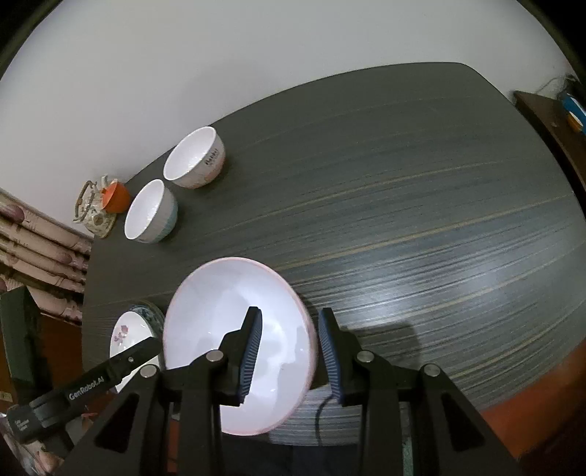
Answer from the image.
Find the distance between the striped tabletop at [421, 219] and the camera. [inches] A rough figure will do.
8
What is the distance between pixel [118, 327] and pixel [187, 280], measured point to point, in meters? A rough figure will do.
0.24
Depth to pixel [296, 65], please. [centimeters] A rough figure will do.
33
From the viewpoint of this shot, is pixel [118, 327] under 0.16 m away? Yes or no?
no
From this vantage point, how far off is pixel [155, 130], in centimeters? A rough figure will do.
42
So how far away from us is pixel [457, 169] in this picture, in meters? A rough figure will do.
0.19
